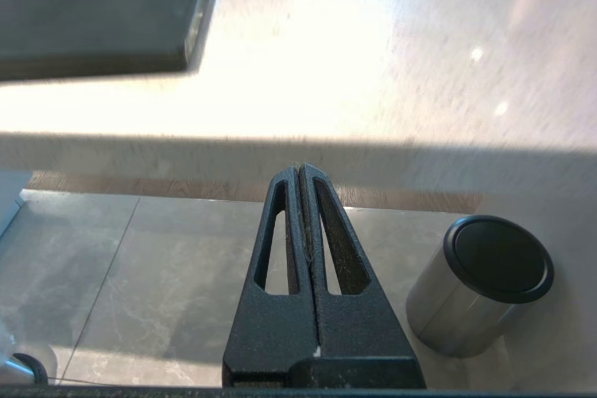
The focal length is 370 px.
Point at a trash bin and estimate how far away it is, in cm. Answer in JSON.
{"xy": [486, 276], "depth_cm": 69.2}
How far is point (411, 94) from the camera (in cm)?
23.3
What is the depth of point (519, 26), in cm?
28.0
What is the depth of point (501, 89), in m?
0.234
